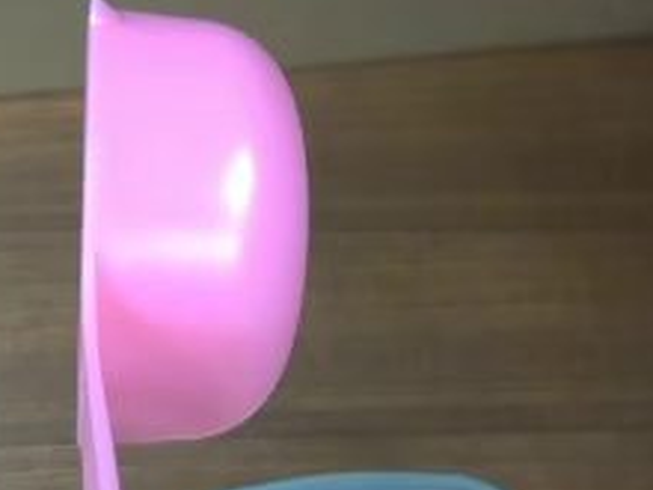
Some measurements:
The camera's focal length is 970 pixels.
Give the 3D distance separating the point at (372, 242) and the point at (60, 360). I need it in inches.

7.2 in

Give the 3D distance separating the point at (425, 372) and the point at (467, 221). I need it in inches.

3.9 in

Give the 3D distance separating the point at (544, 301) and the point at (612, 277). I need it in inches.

1.6 in

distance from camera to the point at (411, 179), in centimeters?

57.6 cm

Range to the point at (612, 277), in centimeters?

55.2 cm

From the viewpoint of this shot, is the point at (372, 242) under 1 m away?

Yes

